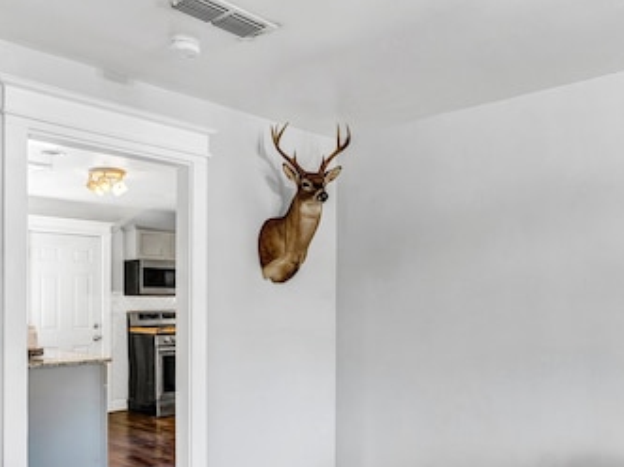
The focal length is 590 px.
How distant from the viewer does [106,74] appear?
2.98 m

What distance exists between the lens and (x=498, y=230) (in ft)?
10.6

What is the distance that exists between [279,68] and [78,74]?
943 mm

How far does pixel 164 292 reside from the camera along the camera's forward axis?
7170mm

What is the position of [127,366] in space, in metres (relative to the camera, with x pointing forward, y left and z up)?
(7.02, 2.22, -1.61)

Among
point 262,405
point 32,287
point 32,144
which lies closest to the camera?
point 262,405

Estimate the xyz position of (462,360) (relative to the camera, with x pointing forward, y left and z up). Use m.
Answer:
(3.31, -0.87, -0.74)

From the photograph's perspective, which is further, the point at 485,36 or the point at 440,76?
the point at 440,76

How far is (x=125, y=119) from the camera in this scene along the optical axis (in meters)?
3.02

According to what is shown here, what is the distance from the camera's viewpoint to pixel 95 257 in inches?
272

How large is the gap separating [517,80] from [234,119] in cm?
159

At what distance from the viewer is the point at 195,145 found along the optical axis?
3.31 meters

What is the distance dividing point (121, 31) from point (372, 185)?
6.12ft

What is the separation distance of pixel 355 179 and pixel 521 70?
4.54 feet

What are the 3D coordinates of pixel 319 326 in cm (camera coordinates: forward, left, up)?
(392, -5, -64)

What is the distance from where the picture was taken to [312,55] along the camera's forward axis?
274 centimetres

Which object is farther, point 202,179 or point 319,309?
point 319,309

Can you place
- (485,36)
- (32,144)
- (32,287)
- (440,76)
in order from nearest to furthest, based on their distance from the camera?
(485,36)
(440,76)
(32,144)
(32,287)

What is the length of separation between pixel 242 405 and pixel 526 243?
186 cm

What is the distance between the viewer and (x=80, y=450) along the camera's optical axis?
392 cm

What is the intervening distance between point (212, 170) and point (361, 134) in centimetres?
108

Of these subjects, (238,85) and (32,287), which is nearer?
(238,85)

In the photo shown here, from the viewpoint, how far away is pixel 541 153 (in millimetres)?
3098
